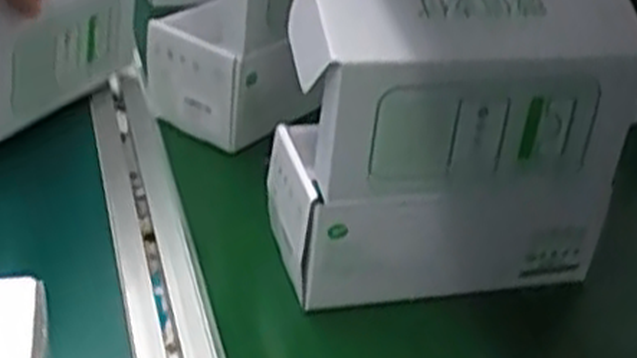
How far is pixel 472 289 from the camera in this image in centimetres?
57.1

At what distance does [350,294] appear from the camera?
1.792 feet

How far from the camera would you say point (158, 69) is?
0.666 metres

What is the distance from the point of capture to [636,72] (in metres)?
0.511

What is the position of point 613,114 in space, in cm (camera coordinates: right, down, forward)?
(15.9, -3.5, 51.5)

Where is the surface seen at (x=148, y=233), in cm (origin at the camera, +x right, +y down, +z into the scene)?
(-10.7, 3.4, 60.5)

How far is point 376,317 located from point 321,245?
0.250 feet

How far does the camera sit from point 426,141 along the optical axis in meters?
0.493

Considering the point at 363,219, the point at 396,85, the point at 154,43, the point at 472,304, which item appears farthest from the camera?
the point at 154,43

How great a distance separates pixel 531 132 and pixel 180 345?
0.219 m

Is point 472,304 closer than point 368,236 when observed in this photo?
No

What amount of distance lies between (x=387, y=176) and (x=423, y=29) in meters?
0.079

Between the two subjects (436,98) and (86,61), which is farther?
(86,61)

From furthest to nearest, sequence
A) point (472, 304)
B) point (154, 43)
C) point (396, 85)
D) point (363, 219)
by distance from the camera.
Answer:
point (154, 43) > point (472, 304) > point (363, 219) > point (396, 85)

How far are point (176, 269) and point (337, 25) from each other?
0.177 metres

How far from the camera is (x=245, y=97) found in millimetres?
650

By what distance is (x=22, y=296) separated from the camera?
0.392 m

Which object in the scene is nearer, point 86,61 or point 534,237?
point 534,237

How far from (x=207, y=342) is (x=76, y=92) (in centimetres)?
27.5

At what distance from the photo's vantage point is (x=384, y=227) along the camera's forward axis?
0.522 m

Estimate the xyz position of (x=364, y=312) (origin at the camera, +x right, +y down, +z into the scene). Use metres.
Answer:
(0.027, 0.078, 0.561)

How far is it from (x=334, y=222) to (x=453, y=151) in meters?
0.073

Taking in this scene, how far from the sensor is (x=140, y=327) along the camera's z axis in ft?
1.649
